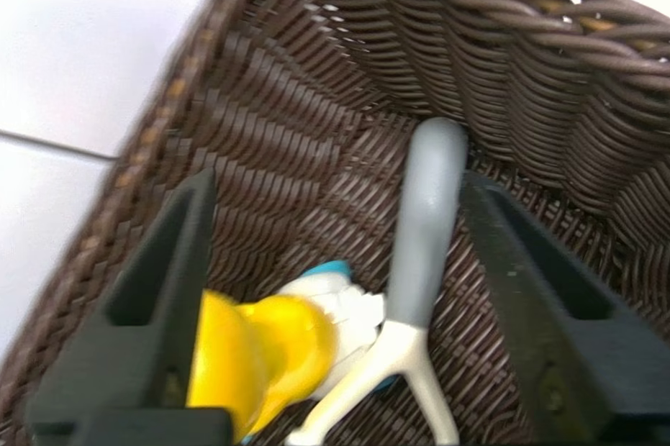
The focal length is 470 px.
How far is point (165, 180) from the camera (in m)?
0.182
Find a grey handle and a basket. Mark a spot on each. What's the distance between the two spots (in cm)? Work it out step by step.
Grey handle: pixel (436, 162), depth ≈ 18.6 cm
Basket: pixel (359, 36), depth ≈ 17.2 cm
Gap in the image plane ≈ 5.6 cm
Depth gap = 18.6 − 17.2 = 1.4 cm
Total distance = √(gap in the image plane² + depth gap²) = √(5.6² + 1.4²) = 5.8 cm
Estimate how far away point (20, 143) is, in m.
0.154
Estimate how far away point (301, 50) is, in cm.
18.4
